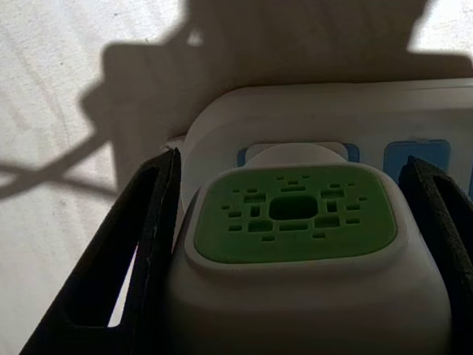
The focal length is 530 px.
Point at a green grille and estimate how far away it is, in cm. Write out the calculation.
Location: (286, 213)
Edges: (199, 218), (391, 210)
Size in pixels = √((391 − 199)² + (218 − 210)²) = 192 px
True size ≈ 3.2 cm
Distance = focal length × true size ÷ size in pixels = 530 × 3.2 ÷ 192 = 8.8 cm
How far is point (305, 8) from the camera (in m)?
0.16
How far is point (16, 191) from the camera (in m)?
0.19
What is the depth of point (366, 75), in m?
0.17
